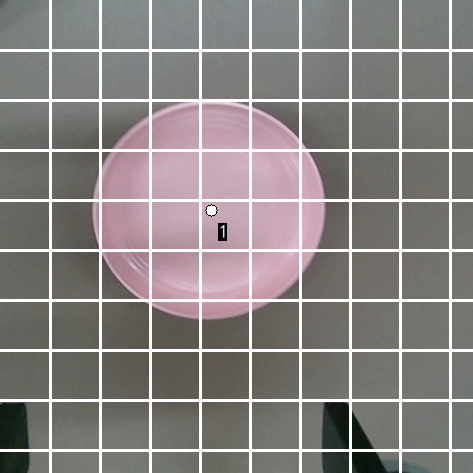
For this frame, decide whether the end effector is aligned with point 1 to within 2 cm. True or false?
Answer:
false
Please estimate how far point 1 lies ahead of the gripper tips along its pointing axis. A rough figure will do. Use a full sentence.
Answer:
In the gripper's forward direction, the gap from the tips to point 1 measures 29 cm.
